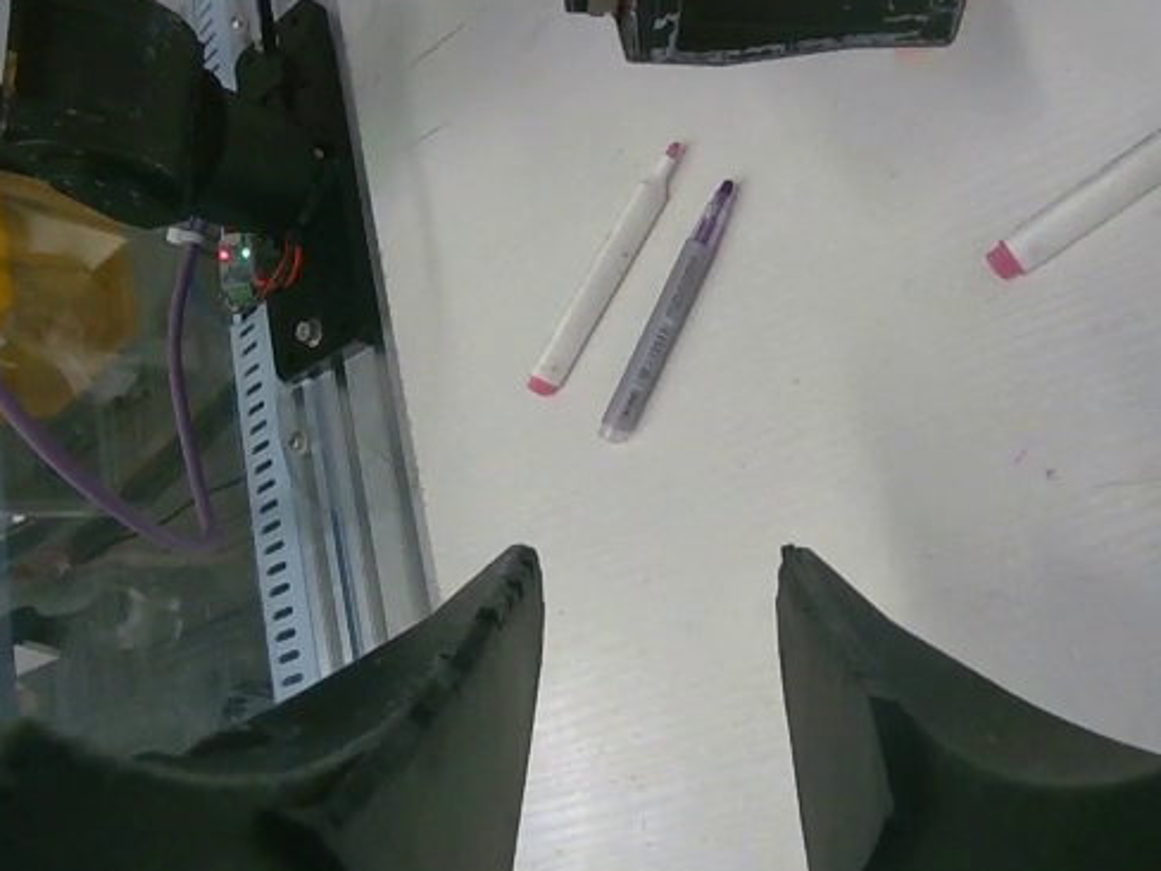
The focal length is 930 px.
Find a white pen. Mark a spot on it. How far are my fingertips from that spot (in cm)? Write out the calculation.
Where the fingertips would meet: pixel (660, 566), depth ≈ 14.9 cm
White pen: pixel (631, 229), depth ≈ 35.3 cm
Forward = object depth − fingertip depth = 35.3 − 14.9 = 20.4 cm
Right of the fingertips ≈ -1.3 cm
Down from the fingertips ≈ -10.4 cm
Straight-line distance = √(forward² + right² + down²) = √(20.4² + (-1.3)² + (-10.4)²) = 22.9 cm
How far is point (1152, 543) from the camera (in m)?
0.26
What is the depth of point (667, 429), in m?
0.35
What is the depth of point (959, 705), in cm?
8.4
